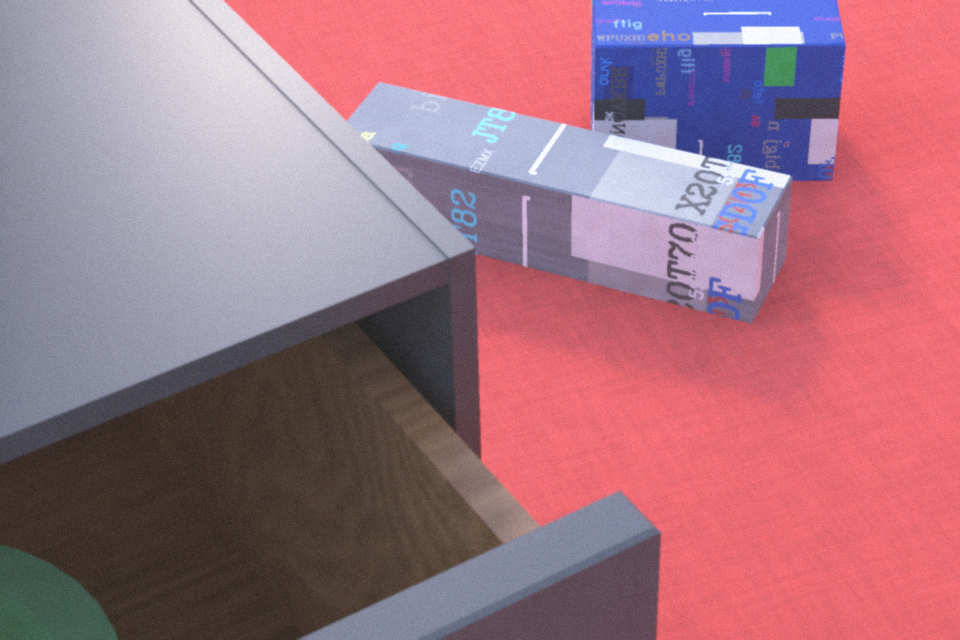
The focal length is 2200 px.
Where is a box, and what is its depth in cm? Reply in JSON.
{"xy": [722, 79], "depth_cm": 90.9}
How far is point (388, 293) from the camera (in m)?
0.405
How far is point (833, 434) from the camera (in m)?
0.821
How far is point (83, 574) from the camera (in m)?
0.554
